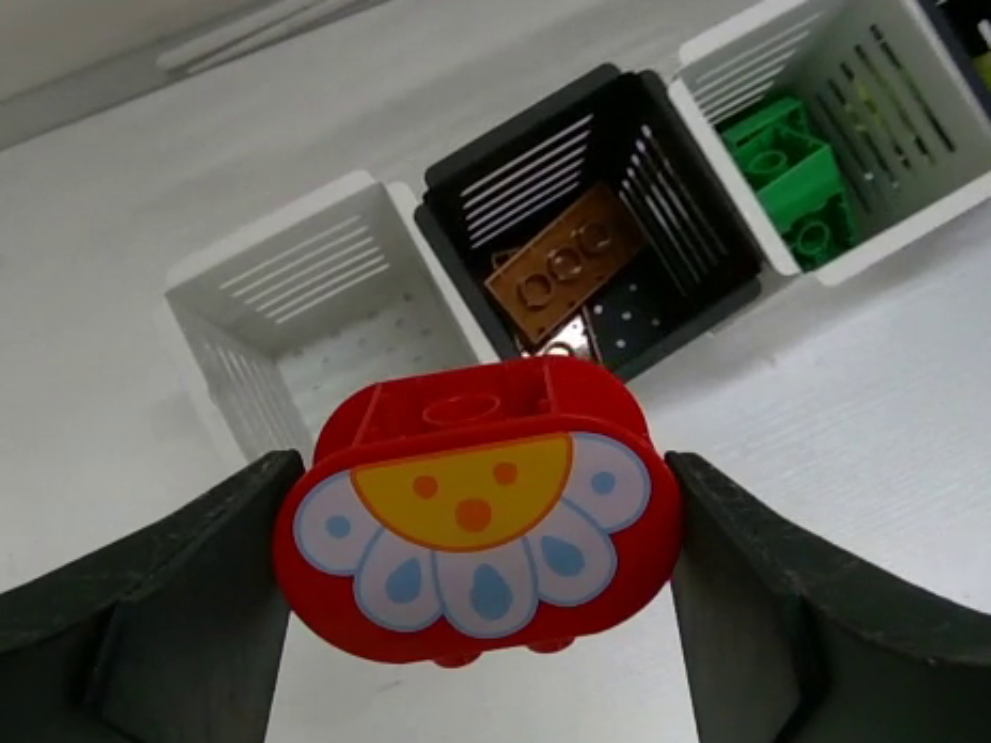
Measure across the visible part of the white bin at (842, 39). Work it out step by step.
Real size ≈ 8.5 cm
Edges: (767, 3), (909, 241)
Size in pixels = √((909 − 767)² + (241 − 3)²) = 277 px
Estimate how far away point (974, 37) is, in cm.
34.7
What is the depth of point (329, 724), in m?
0.334
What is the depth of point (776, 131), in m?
0.308
